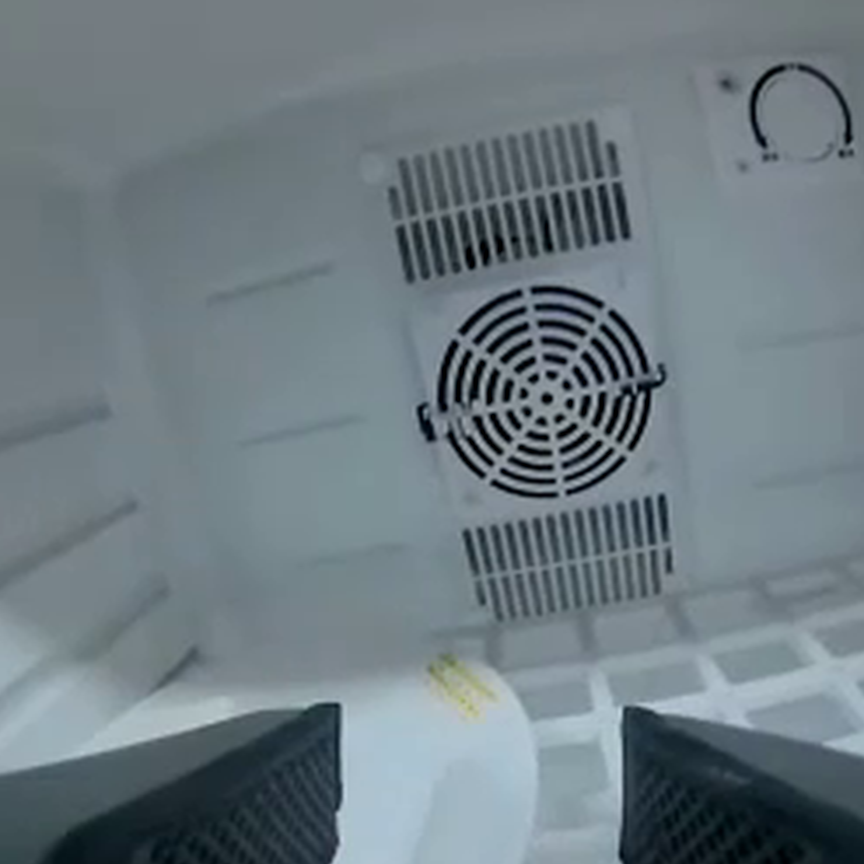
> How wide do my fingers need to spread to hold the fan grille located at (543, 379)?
81 mm
